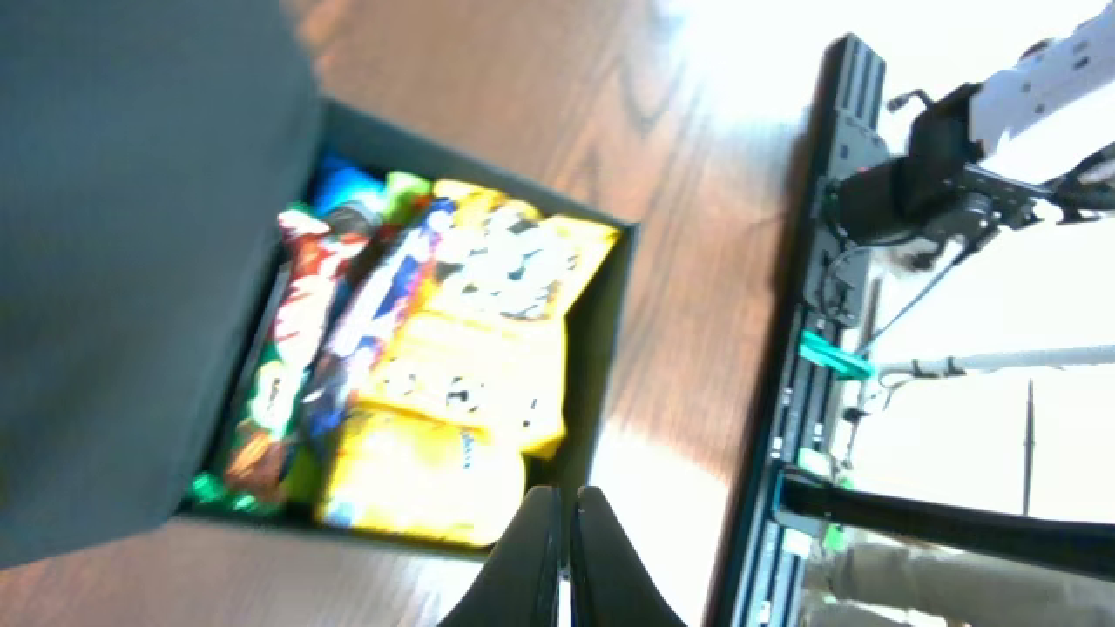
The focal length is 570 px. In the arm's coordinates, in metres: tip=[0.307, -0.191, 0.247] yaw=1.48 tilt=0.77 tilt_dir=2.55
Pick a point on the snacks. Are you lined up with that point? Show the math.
Snacks: pixel (443, 377)
Going straight down, the gripper lands at: (387, 457)
Offset right in the picture ~ 0.028 m
Offset up in the picture ~ 0.040 m
Picture right, in the arm's axes = (cos(yaw), sin(yaw)) = (cos(1.48), sin(1.48)) = (0.091, 0.996)
Picture up, in the arm's axes = (-sin(yaw), cos(yaw)) = (-0.996, 0.091)
Move = offset right * picture right + offset up * picture up = 0.028 * (0.091, 0.996) + 0.040 * (-0.996, 0.091) = (-0.037, 0.032) m
New position = tip + move = (0.307, -0.191) + (-0.037, 0.032) = (0.270, -0.159) m
Distance to move = sqrt((-0.037)**2 + 0.032**2) = 0.049 m
Lined up (within 0.02 m)? 0.049 >= 0.02, so no
